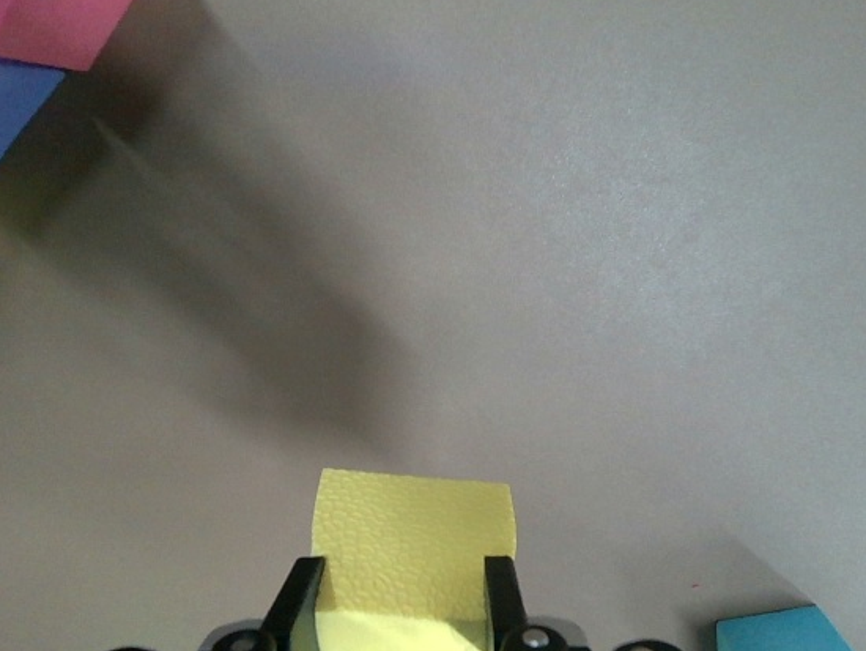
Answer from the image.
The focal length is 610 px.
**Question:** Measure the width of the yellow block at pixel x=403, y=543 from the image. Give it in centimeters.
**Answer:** That'd be about 5.3 cm.

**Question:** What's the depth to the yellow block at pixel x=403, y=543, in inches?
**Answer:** 6.4 in from the camera.

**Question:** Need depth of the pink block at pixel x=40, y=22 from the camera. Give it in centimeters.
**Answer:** Approximately 20.2 cm.

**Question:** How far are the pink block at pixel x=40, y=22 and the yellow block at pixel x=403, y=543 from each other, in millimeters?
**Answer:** I get 207 mm.

